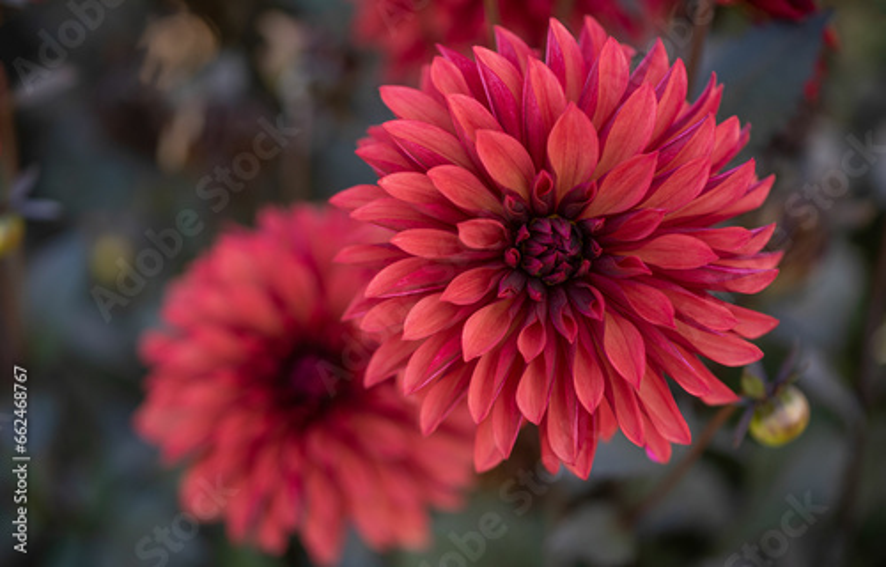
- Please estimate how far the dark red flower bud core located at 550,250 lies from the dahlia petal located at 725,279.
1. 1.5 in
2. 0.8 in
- 1
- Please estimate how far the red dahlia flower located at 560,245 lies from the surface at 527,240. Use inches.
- 0.3 in
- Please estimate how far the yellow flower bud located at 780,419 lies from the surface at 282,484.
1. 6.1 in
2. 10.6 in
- 1
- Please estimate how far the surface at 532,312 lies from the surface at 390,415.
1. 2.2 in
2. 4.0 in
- 2
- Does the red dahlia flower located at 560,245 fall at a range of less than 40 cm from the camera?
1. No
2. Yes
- 2
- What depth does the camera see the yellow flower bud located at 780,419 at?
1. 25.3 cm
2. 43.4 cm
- 1
